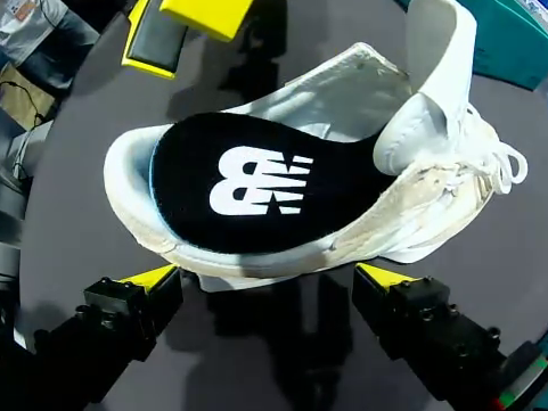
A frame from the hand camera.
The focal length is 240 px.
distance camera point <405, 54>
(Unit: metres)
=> roughly 0.245 m
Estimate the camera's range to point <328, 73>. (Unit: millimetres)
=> roughly 95 mm
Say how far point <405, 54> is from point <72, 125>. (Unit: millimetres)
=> roughly 465 mm
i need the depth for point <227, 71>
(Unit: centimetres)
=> roughly 23.7 cm
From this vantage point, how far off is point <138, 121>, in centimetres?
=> roughly 22.1 cm
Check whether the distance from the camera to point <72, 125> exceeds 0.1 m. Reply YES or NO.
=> YES
